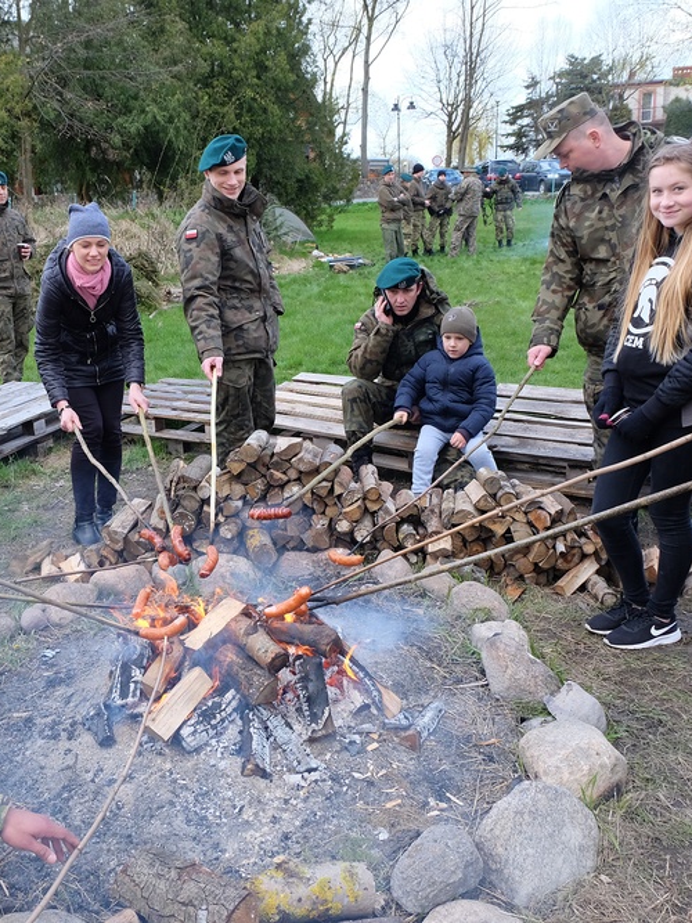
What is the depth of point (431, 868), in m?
2.490
